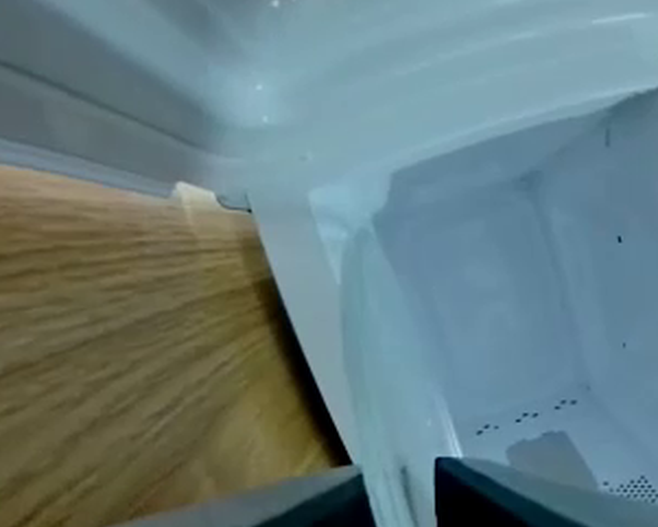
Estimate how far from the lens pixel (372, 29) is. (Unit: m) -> 0.076 m
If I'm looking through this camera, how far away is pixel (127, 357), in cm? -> 9.6 cm
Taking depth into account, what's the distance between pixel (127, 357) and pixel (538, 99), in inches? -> 6.9 in
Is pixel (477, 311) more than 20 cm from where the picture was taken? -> yes
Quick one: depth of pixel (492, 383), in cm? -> 35.9 cm
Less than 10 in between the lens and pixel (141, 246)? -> yes
